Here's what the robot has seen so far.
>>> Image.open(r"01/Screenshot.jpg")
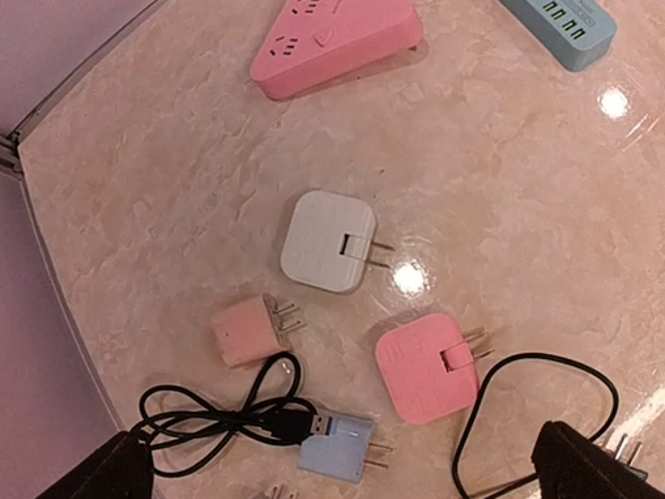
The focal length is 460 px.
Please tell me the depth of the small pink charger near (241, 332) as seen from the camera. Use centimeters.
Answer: 30.7 centimetres
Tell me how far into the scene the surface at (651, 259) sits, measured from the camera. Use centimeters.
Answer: 27.0 centimetres
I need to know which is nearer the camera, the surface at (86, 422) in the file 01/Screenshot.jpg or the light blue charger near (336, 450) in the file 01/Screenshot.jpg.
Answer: the light blue charger near (336, 450) in the file 01/Screenshot.jpg
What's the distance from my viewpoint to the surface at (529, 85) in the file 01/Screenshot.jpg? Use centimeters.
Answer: 31.2 centimetres
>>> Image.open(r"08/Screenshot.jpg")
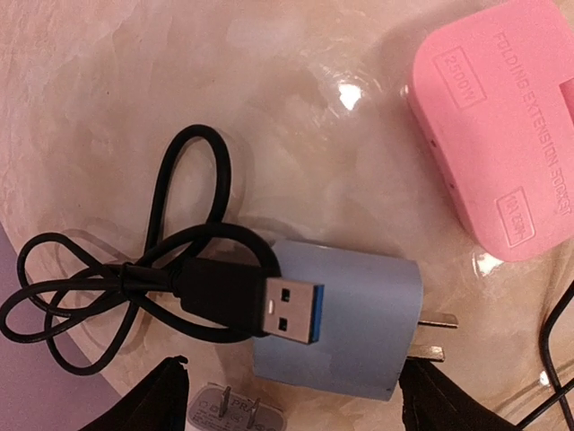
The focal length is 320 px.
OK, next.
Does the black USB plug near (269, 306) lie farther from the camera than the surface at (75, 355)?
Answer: no
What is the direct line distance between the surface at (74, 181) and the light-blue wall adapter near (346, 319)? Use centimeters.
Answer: 13.1 centimetres
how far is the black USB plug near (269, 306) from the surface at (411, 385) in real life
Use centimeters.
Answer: 5.5 centimetres
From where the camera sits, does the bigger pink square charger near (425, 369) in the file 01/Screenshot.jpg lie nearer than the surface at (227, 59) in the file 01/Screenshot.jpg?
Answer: yes
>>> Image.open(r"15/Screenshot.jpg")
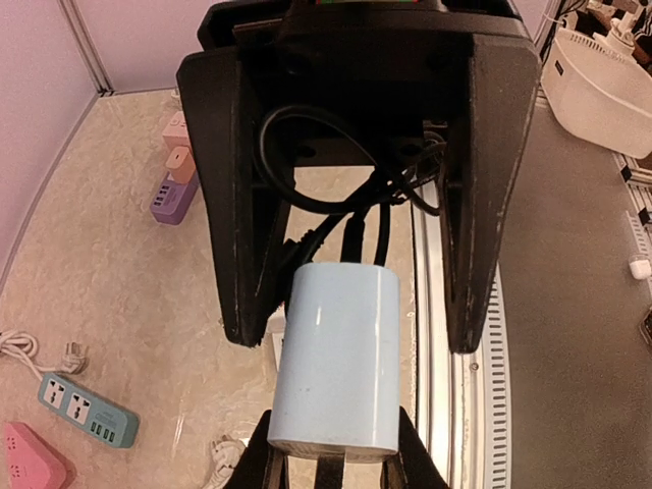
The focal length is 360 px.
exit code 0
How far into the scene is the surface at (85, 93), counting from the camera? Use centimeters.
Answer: 68.7 centimetres
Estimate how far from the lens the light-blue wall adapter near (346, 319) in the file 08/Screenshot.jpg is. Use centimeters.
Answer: 7.3 centimetres
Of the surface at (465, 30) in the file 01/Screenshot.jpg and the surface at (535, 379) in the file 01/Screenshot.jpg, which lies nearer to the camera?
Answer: the surface at (535, 379) in the file 01/Screenshot.jpg
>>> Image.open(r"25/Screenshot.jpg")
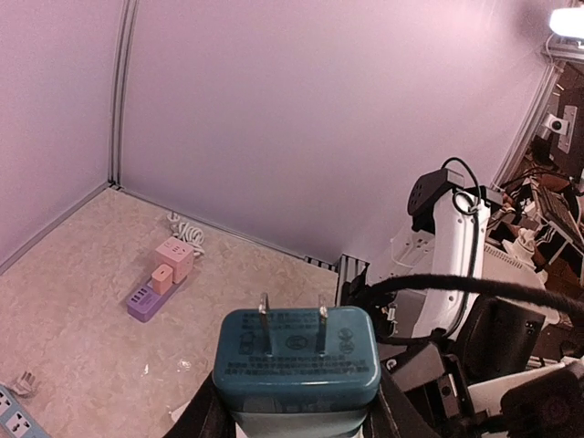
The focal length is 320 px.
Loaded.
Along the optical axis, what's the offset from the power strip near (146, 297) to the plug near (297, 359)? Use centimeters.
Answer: -48.6 centimetres
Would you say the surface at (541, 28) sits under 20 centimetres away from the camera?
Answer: no
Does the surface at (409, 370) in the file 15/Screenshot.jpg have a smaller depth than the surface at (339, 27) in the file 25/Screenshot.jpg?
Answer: yes
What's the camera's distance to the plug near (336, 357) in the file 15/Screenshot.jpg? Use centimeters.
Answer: 7.3 centimetres
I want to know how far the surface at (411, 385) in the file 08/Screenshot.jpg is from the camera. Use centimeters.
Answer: 8.2 centimetres
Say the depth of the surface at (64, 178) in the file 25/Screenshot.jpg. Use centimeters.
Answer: 67.2 centimetres
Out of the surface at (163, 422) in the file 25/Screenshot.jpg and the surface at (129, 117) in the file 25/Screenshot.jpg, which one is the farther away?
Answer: the surface at (129, 117) in the file 25/Screenshot.jpg
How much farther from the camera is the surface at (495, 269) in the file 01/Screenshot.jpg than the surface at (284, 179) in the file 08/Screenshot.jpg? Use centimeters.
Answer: 20.1 centimetres
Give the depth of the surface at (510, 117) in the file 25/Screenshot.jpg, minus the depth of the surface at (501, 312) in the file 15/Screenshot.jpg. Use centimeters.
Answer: 15.5 centimetres
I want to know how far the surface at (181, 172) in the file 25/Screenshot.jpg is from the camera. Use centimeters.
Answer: 86.5 centimetres
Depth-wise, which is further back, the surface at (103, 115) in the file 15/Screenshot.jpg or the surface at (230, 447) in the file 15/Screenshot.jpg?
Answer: the surface at (103, 115) in the file 15/Screenshot.jpg
